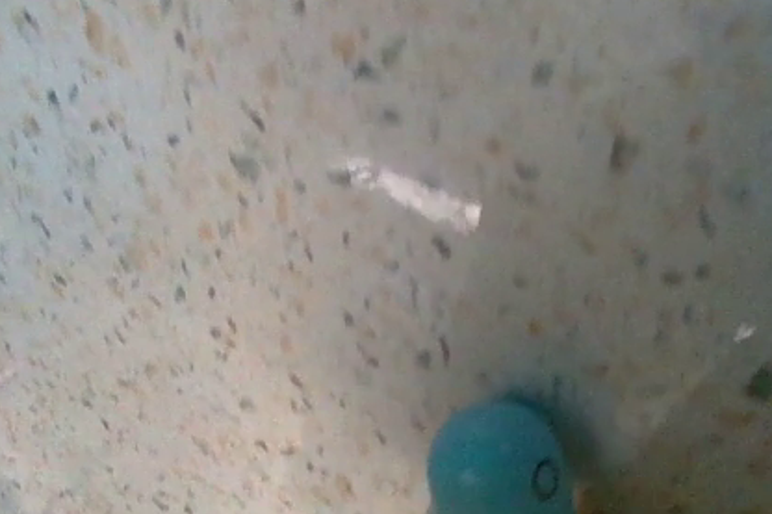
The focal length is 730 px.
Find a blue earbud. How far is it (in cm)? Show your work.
Location: (496, 492)
Opposite edges: (431, 502), (575, 486)
Size in pixels = √((575 − 431)² + (502 − 486)²) = 145 px
Physical size ≈ 1.6 cm
Depth = focal length × physical size / size in pixels = 730 × 1.6 / 145 = 8.1 cm
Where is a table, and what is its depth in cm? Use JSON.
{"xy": [212, 62], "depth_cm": 8.3}
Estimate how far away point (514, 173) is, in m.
0.070
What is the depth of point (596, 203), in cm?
6.7
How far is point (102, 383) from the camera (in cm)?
13.7
